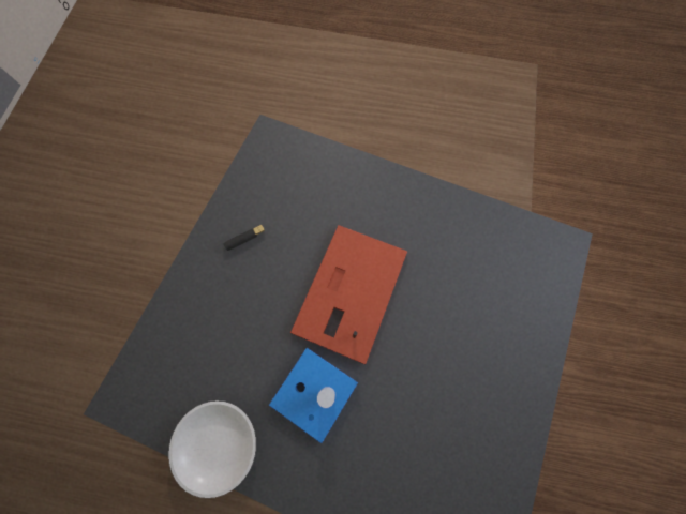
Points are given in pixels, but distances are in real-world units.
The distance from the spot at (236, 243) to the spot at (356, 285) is 16.1 centimeters.
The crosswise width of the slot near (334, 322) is 1.4 centimeters.
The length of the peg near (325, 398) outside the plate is 3.8 centimeters.
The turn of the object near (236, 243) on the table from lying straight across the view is 29°.
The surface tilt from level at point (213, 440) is 0°.
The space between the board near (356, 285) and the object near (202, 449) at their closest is 9.6 centimeters.
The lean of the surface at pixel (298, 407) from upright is 90°.
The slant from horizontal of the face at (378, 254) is 0°.
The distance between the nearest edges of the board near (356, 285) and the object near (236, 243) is 8.6 centimeters.
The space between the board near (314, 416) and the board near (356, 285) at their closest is 0.9 centimeters.
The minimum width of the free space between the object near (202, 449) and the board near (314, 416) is 2.4 centimeters.
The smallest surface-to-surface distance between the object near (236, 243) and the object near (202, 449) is 17.9 centimeters.
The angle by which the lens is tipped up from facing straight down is 17°.
